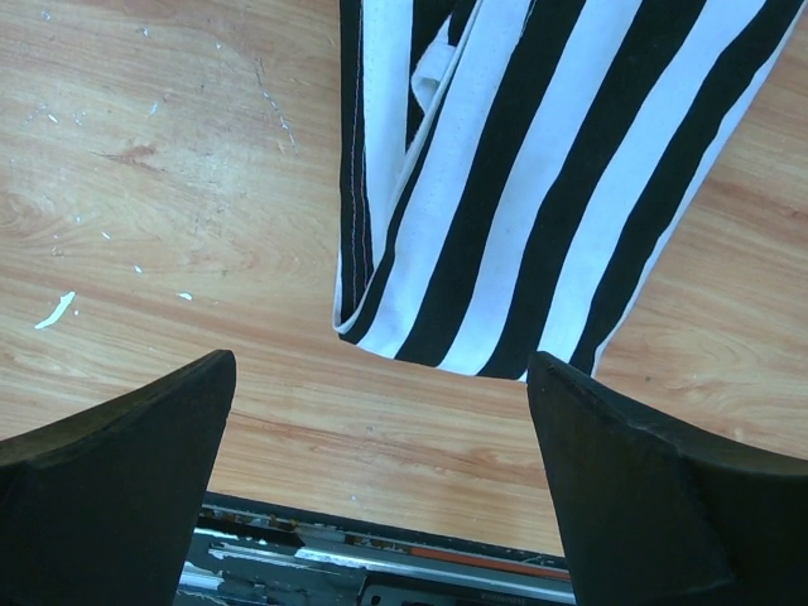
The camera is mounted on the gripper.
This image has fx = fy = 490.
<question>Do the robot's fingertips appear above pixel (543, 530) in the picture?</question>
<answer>Yes.</answer>
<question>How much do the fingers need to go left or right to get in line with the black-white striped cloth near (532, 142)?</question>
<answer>Right: 5.7 cm.</answer>
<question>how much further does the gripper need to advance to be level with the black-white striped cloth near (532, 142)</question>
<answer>Approx. 8.7 cm.</answer>
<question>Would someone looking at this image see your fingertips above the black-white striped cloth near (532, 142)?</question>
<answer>No.</answer>
